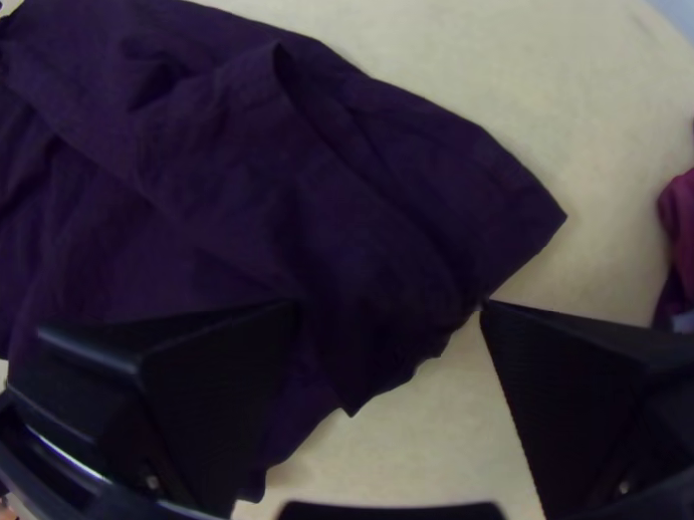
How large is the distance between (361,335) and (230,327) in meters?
0.087

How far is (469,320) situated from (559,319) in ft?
0.288

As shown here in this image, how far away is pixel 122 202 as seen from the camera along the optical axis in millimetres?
167

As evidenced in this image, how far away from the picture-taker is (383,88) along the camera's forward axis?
0.152 meters

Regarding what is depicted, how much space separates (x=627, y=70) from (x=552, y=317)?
207mm

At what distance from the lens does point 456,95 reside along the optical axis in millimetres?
159

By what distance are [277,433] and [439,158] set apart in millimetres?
162

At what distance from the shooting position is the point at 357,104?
0.153 metres

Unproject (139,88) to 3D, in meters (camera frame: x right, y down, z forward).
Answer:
(-0.130, -0.096, 0.161)

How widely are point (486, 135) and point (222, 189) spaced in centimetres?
13.0

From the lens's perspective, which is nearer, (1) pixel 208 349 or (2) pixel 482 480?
(1) pixel 208 349

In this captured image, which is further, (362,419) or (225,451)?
(362,419)

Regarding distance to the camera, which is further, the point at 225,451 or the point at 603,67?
the point at 603,67

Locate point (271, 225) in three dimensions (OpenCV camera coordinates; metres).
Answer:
(-0.034, -0.015, 0.152)

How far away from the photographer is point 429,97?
0.160 meters

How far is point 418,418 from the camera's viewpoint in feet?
0.547

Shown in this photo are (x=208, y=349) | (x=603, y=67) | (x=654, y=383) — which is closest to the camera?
(x=654, y=383)

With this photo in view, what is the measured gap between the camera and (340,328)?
0.502 ft

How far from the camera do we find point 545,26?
15.2cm

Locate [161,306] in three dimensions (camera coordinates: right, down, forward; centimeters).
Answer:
(-10.3, 2.8, 17.0)

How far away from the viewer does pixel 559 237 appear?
6.17 inches

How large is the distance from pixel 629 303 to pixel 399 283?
144mm

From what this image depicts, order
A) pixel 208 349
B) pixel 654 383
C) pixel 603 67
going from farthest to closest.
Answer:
pixel 603 67 → pixel 208 349 → pixel 654 383
